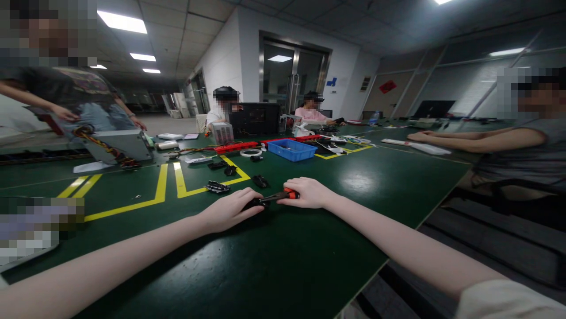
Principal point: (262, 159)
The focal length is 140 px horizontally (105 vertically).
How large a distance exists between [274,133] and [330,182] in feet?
2.519

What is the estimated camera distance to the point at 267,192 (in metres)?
0.370

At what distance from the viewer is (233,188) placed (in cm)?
38.5

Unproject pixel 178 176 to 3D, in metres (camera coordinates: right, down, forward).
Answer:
(-0.275, 0.075, 0.466)

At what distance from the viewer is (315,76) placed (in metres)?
3.679

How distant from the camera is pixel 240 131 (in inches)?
40.52

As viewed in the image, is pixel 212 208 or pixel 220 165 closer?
pixel 212 208

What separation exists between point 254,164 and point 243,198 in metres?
0.279

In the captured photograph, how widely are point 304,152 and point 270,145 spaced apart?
0.545 ft

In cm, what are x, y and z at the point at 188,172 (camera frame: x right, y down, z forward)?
(-25.8, 6.1, 49.2)

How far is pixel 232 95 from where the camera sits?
1162 millimetres

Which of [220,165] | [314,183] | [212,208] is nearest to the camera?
[212,208]

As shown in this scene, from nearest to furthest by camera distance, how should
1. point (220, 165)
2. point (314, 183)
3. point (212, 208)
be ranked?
point (212, 208)
point (314, 183)
point (220, 165)

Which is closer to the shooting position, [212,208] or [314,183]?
[212,208]

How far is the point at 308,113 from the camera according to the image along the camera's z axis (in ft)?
6.109

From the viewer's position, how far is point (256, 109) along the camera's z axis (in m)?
0.910

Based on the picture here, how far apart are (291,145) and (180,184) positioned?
523mm

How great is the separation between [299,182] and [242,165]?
0.896 ft

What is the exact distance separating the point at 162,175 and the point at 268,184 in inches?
13.91

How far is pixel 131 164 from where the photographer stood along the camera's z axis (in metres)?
0.505

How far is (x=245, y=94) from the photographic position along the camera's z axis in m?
2.848

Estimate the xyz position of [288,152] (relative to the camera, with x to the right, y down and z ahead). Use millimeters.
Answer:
(104, -34, 578)
